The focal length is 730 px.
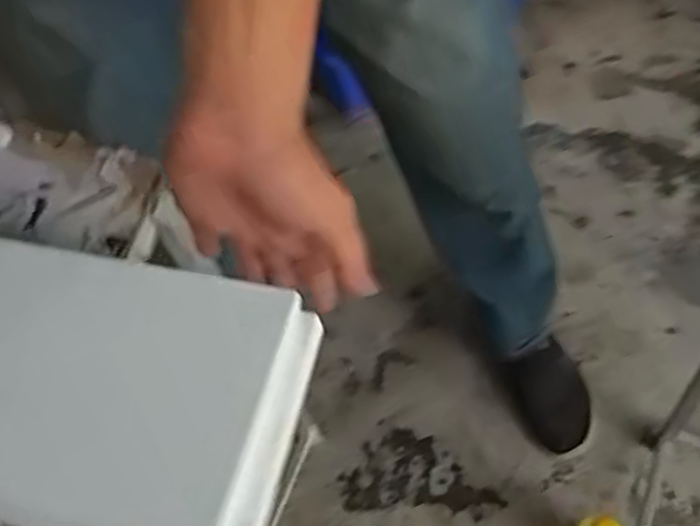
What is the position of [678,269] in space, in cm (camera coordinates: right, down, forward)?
(51.2, 1.0, 109.3)

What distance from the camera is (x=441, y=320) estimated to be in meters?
1.098

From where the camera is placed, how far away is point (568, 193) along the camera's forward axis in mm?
1193

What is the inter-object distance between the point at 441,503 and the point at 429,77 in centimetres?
58.6

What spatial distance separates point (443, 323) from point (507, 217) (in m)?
0.375

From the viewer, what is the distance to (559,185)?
1200 mm

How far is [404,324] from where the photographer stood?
1.106m

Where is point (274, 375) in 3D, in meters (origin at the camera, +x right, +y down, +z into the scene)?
(-0.036, 0.055, 0.359)

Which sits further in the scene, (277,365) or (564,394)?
(564,394)

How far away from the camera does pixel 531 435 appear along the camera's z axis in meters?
0.979

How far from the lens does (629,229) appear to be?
45.32 inches

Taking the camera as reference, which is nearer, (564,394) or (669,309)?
(564,394)

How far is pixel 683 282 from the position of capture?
1082mm

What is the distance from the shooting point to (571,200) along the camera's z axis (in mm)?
1188

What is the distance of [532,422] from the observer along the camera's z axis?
38.70 inches

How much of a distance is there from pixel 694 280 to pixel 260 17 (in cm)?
92.6

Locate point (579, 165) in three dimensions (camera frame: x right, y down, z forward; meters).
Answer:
(0.385, -0.161, 1.205)

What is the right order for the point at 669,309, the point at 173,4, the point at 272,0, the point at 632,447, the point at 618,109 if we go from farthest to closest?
the point at 618,109, the point at 669,309, the point at 632,447, the point at 173,4, the point at 272,0

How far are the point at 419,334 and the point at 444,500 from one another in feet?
0.820

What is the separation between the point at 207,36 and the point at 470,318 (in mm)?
742

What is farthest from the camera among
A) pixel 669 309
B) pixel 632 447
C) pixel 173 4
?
pixel 669 309

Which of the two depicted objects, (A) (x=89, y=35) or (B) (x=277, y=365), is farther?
(A) (x=89, y=35)

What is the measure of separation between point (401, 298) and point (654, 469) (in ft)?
1.507
